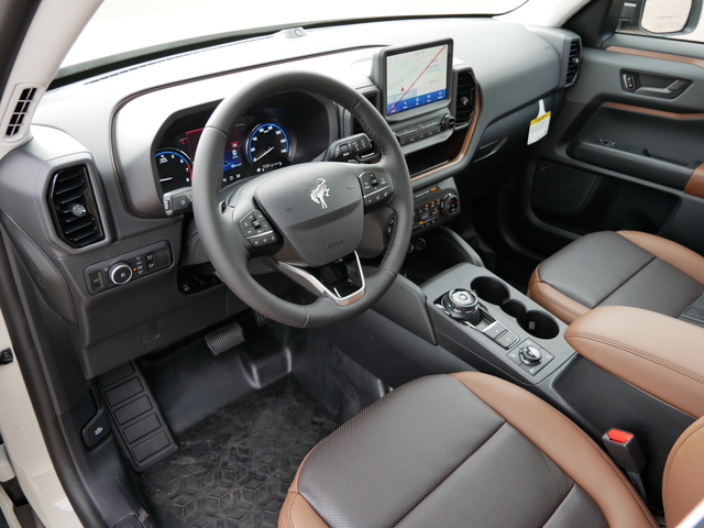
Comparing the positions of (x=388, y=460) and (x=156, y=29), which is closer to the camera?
(x=388, y=460)

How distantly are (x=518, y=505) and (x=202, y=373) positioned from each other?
4.01 feet

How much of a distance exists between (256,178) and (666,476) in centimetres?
90

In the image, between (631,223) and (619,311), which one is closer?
(619,311)

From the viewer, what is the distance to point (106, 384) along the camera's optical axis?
5.52 ft

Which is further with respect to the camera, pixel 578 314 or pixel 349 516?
pixel 578 314

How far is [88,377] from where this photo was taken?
142 cm

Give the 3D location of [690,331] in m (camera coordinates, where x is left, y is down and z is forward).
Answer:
(-0.67, 0.13, 1.06)

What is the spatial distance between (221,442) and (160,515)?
0.28 metres

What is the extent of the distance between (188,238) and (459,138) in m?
1.01

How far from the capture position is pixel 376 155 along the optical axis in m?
1.42

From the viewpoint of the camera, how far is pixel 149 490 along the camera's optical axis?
63.3 inches

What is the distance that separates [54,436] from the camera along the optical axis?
4.44 ft

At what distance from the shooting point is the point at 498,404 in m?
1.17

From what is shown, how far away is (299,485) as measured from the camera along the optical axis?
3.44ft

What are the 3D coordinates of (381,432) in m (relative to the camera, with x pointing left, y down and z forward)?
(-0.06, 0.35, 1.12)

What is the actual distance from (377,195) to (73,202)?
2.01 ft

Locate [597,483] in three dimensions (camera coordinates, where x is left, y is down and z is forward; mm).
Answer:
(-465, 415, 1023)

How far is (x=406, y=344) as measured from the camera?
63.3 inches

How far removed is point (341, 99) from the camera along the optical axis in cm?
109

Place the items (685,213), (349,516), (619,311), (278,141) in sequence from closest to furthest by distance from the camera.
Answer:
(349,516)
(619,311)
(278,141)
(685,213)

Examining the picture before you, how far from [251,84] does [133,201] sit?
37cm

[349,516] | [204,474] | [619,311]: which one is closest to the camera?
[349,516]
